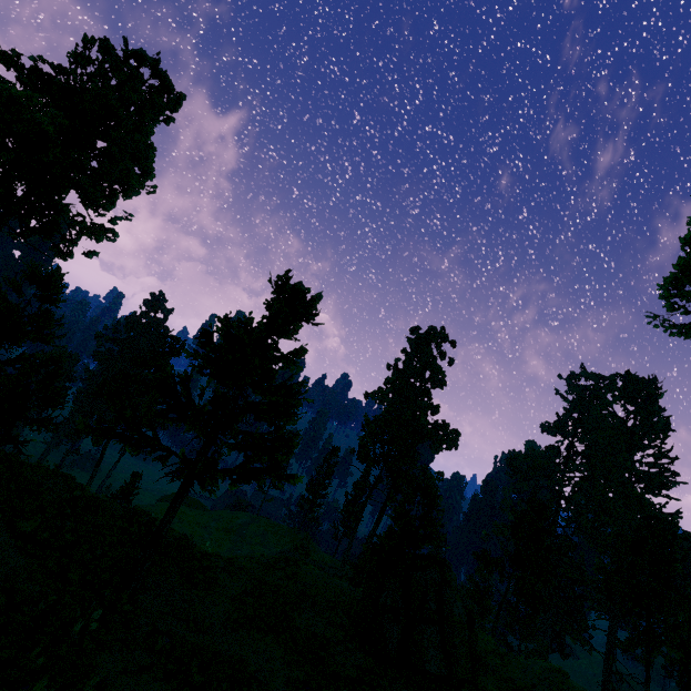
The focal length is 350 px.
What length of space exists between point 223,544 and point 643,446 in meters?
77.1

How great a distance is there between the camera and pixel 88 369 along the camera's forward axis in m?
69.7

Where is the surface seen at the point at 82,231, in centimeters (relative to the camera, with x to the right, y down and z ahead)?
(-1439, -625, 1957)

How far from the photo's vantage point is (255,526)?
202ft

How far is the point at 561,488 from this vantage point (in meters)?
67.0

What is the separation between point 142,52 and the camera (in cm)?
2175

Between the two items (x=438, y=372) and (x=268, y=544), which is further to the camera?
(x=268, y=544)

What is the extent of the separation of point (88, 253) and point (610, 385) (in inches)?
3390

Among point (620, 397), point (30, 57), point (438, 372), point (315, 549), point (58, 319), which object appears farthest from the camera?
point (620, 397)

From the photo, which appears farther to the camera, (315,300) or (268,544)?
(268,544)

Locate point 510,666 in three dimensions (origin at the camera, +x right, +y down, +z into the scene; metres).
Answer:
(6.83, 13.25, 14.65)

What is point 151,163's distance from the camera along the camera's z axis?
20.5m

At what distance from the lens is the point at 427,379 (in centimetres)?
5990

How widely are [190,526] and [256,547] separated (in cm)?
1208

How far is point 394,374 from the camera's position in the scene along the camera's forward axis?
190ft

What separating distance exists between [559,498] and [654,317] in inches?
2454

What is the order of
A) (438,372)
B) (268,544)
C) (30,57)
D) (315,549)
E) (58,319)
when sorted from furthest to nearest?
(315,549), (268,544), (438,372), (30,57), (58,319)

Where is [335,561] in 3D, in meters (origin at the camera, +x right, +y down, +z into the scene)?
(-1.71, 37.65, 61.98)

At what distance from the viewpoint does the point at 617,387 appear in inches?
2802

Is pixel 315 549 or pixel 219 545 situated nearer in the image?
pixel 219 545

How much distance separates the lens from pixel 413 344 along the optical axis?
56.4 meters

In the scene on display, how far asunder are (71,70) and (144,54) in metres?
4.30

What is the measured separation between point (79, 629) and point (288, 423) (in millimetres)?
7280
